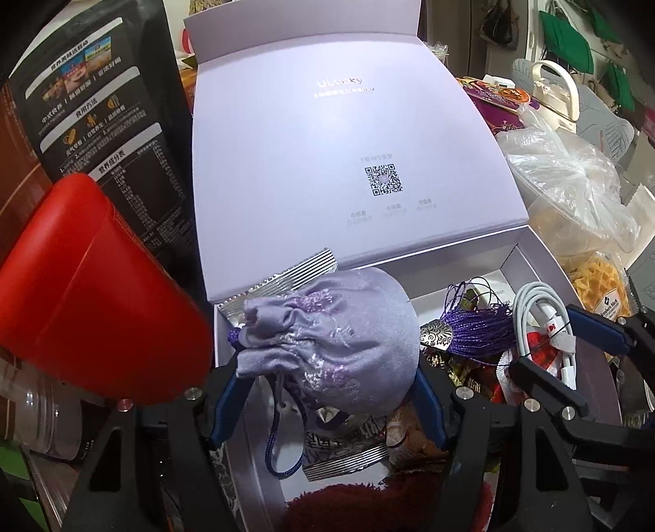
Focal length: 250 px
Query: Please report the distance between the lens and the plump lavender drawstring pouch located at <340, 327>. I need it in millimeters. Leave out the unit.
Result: 78
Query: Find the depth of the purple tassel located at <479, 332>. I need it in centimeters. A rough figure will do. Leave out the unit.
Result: 10
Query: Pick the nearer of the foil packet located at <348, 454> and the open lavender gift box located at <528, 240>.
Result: foil packet
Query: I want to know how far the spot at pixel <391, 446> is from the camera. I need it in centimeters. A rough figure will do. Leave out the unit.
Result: 9
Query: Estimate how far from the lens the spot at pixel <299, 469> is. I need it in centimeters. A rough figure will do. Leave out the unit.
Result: 12
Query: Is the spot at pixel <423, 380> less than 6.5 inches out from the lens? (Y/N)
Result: Y
